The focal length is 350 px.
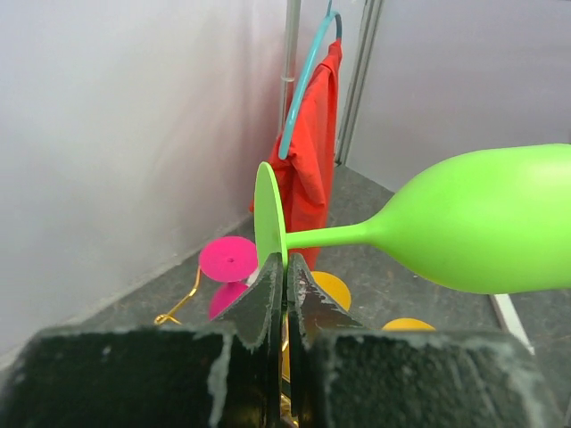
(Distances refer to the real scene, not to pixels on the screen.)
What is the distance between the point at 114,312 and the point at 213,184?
0.304 m

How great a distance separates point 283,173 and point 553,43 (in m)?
0.588

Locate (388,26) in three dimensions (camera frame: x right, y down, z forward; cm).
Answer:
(23.7, -45.5, 83.9)

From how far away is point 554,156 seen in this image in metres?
0.155

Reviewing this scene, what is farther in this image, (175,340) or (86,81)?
(86,81)

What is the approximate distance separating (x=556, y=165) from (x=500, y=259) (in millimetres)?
48

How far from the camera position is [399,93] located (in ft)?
2.950

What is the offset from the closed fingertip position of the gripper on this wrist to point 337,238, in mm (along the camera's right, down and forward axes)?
(25, -7, 20)

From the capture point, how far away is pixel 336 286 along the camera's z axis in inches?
15.84

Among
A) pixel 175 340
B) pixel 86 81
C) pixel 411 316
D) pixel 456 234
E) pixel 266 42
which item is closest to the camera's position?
pixel 175 340

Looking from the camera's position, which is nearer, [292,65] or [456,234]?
[456,234]

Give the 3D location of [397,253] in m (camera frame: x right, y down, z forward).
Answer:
(0.053, 0.020, 0.172)

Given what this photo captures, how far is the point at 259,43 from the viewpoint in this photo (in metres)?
0.608

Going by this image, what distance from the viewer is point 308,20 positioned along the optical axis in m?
0.682

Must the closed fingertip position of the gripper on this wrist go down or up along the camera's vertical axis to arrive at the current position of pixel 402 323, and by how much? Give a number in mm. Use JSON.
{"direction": "down", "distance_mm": 99}

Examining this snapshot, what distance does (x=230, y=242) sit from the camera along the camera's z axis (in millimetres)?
454

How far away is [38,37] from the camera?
1.242ft

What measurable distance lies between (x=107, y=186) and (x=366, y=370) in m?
0.582

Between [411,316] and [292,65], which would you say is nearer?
[292,65]

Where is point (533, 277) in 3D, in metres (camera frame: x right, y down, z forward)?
(0.111, 0.029, 0.157)

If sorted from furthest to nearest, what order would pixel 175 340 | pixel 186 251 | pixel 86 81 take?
1. pixel 186 251
2. pixel 86 81
3. pixel 175 340

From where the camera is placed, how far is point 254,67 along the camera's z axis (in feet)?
2.066

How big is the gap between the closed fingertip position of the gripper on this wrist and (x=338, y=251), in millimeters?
671

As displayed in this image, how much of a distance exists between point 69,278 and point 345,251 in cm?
55.0

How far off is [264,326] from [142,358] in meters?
0.045

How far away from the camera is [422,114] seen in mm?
885

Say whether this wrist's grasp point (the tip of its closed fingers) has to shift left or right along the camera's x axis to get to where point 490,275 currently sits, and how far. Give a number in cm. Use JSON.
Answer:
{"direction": "right", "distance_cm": 9.4}
